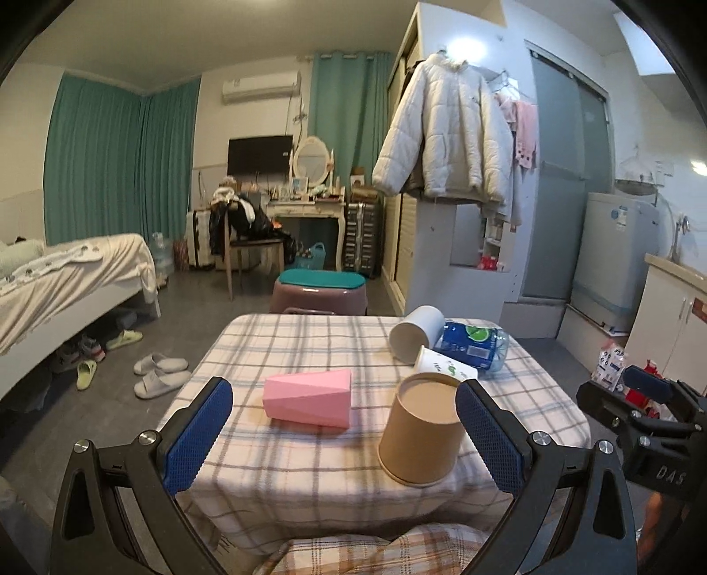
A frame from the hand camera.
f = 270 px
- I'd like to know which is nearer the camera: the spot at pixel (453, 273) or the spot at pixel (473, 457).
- the spot at pixel (473, 457)
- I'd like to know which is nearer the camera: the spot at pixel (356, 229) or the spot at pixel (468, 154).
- the spot at pixel (468, 154)
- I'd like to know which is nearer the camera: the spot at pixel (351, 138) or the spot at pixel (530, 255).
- the spot at pixel (530, 255)
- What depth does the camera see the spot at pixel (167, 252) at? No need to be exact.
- 2.4 metres
